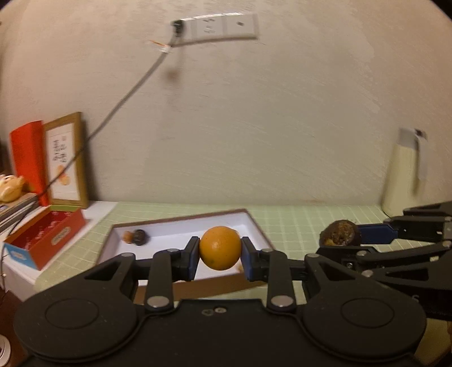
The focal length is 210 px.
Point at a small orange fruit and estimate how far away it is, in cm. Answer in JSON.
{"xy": [220, 251], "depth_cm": 13.3}
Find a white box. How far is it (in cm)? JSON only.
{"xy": [180, 230], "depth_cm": 49.0}
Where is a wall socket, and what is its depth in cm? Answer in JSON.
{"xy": [223, 27], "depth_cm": 45.3}
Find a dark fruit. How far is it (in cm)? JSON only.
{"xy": [140, 236], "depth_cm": 44.4}
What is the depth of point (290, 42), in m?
0.451
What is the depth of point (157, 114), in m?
0.580
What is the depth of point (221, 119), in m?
0.563
